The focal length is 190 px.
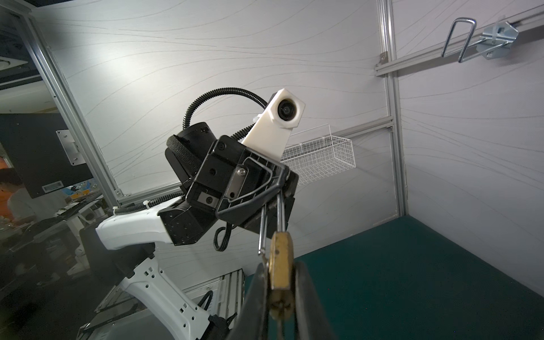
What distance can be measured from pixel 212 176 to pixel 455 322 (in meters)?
0.632

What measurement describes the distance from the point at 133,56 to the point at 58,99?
23.2 cm

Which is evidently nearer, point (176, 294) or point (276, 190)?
point (276, 190)

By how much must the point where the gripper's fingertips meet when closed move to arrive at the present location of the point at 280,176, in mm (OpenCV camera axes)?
(0, -43, 29)

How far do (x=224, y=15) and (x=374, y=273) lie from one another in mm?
893

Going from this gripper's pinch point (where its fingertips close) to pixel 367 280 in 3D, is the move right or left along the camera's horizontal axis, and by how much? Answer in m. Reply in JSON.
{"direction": "right", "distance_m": 0.263}

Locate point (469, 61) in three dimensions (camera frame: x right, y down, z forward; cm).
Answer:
(45.9, -23.7, 46.8)

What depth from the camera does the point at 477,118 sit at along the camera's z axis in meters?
0.487

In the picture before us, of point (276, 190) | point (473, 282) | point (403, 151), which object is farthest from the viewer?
point (403, 151)

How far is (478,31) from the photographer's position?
385mm

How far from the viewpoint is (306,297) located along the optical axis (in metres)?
0.067

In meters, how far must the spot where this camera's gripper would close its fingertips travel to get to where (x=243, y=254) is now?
0.739

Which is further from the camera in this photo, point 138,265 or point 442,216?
point 442,216

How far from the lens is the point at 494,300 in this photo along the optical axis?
0.463 meters

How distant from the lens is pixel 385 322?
48.0 cm

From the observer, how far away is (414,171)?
0.738 metres

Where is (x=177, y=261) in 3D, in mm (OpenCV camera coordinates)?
(-397, 346, 721)

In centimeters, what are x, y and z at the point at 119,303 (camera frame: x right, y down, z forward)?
(-65.5, 52.3, 76.5)

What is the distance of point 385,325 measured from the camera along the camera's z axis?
1.557ft

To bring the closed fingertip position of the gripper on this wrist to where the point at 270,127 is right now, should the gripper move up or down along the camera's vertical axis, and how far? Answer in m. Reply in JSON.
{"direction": "up", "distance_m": 0.089}

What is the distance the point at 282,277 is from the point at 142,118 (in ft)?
2.331

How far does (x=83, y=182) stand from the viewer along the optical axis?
66.8 cm

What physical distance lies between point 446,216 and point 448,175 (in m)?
0.147

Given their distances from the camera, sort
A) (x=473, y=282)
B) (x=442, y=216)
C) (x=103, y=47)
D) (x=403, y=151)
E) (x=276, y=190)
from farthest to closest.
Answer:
(x=403, y=151) > (x=442, y=216) > (x=103, y=47) > (x=473, y=282) > (x=276, y=190)

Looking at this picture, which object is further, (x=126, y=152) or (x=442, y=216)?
(x=442, y=216)

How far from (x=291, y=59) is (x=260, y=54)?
10.4cm

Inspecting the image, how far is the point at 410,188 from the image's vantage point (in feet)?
2.585
